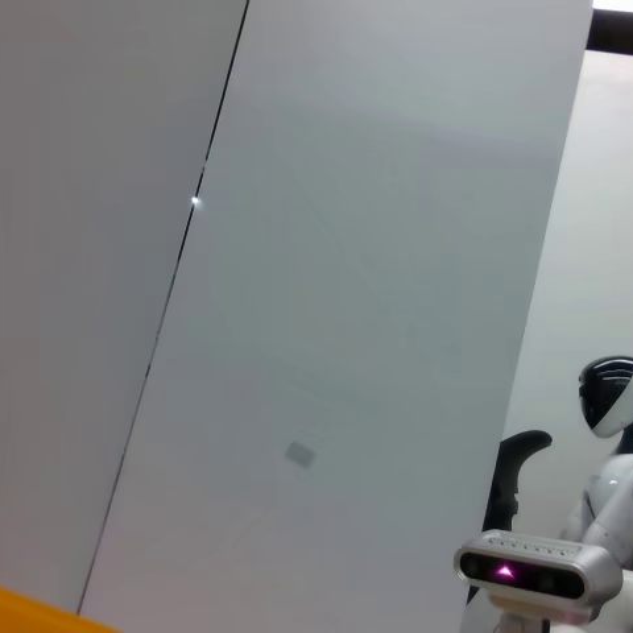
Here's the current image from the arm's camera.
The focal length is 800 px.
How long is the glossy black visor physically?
0.17 m.
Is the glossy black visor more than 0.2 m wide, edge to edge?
No.
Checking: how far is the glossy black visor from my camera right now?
2.06 m.
